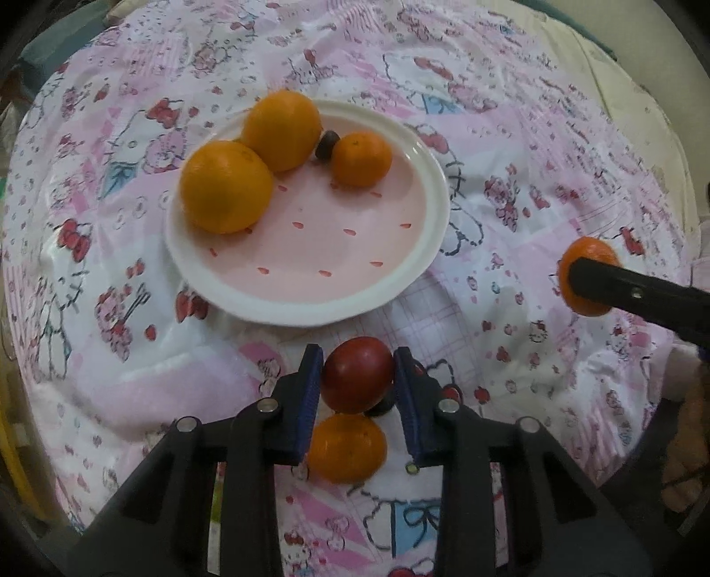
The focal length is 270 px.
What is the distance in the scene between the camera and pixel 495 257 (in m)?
0.19

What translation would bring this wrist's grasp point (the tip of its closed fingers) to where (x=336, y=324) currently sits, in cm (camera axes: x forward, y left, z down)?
(3.3, 1.2, -1.1)

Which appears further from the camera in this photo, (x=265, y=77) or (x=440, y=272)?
(x=265, y=77)

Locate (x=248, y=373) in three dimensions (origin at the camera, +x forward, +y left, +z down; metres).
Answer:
(0.150, 0.065, 0.053)

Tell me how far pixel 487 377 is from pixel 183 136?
1.020ft

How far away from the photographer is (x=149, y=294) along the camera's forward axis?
143mm

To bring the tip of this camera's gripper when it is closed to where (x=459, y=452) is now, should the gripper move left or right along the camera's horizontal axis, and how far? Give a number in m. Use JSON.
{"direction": "right", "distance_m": 0.027}

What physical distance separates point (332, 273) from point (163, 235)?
124mm

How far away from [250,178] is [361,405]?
0.14 metres

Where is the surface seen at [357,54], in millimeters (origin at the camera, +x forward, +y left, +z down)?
(259, -1, -297)

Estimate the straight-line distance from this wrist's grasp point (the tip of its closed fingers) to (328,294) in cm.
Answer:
4.6

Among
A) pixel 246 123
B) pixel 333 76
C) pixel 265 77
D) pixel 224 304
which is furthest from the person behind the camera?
pixel 333 76

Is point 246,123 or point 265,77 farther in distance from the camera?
point 265,77

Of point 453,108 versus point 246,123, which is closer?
point 246,123

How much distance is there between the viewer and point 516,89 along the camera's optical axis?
0.804ft

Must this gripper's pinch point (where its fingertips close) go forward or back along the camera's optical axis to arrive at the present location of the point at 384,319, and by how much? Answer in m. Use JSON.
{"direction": "forward", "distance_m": 0.037}

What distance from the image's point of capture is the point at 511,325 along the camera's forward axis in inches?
6.79

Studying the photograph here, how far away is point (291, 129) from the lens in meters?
0.16

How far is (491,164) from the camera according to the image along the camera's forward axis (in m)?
0.21

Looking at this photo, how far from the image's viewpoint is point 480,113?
0.23 m

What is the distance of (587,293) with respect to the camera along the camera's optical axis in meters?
0.10

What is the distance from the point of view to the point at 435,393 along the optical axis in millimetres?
87

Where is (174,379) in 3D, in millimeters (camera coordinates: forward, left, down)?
(133, 111, 58)

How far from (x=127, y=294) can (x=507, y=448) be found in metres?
0.22

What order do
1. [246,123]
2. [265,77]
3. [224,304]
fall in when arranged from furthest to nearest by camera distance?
[265,77] → [246,123] → [224,304]

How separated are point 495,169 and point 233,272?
0.23 meters

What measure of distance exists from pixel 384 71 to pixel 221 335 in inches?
12.70
